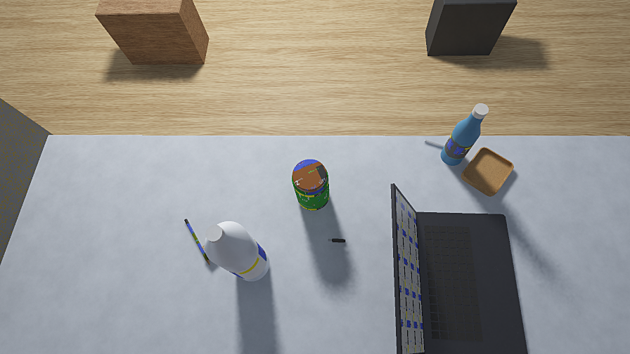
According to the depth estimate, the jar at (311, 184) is 0.838m from the camera.
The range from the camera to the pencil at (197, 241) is 0.946m.
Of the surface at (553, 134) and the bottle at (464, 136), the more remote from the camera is the surface at (553, 134).
